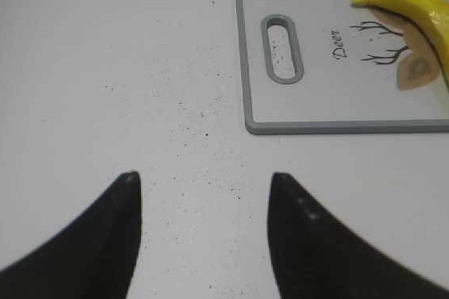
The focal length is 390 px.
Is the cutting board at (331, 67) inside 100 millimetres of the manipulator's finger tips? Nope
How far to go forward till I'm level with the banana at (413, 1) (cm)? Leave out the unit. 36.5
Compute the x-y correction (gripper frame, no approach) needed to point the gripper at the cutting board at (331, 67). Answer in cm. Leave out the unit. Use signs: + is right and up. 14.3, -4.9
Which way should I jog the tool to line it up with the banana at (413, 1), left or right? right
